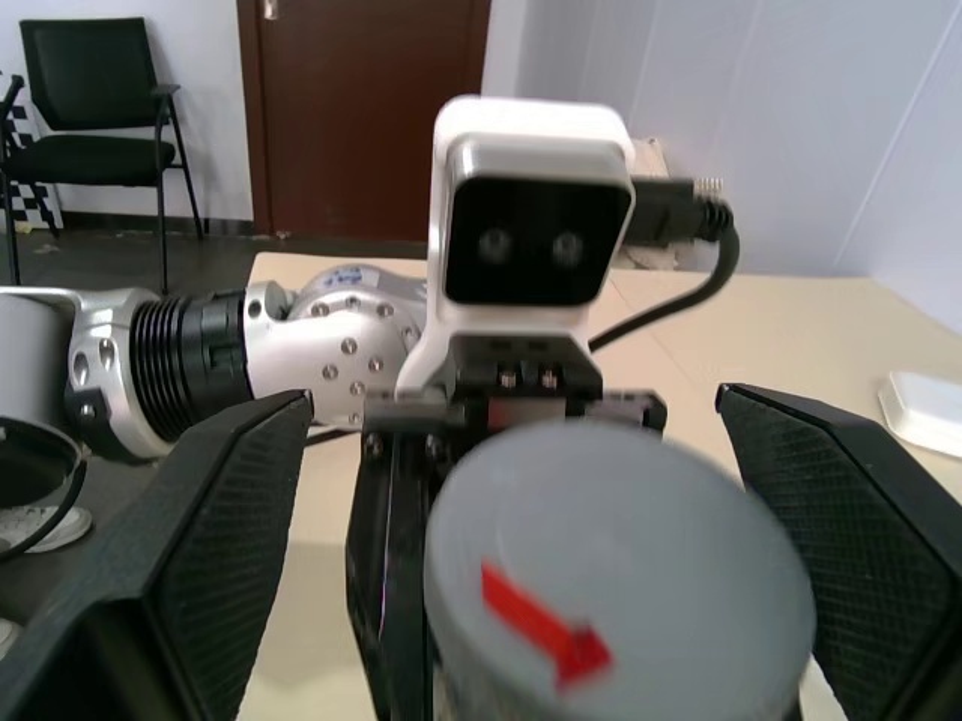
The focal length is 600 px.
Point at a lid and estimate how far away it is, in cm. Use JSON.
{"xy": [617, 603], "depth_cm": 6.8}
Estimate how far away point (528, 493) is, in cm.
8.0
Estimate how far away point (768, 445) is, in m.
0.086
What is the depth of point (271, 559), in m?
0.079
